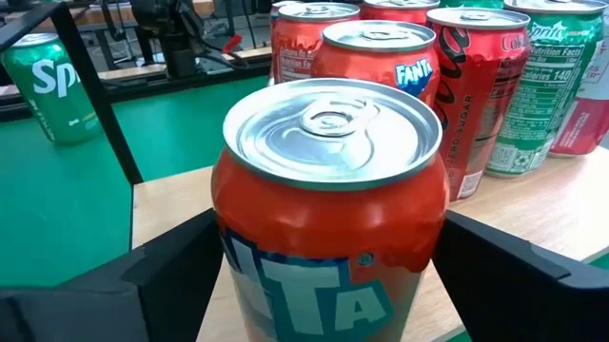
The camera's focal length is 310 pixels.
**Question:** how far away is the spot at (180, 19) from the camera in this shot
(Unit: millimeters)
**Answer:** Maybe 471 millimeters.

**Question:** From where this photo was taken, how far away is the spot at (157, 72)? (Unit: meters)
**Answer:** 0.560 meters, roughly.

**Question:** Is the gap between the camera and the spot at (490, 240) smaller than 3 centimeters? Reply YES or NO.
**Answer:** NO

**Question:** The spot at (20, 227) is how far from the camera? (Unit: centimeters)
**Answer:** I'd say 27.9 centimeters.

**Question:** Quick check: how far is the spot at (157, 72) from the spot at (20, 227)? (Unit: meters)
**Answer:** Straight line: 0.362 meters.

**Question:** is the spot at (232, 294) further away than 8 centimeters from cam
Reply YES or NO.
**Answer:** YES

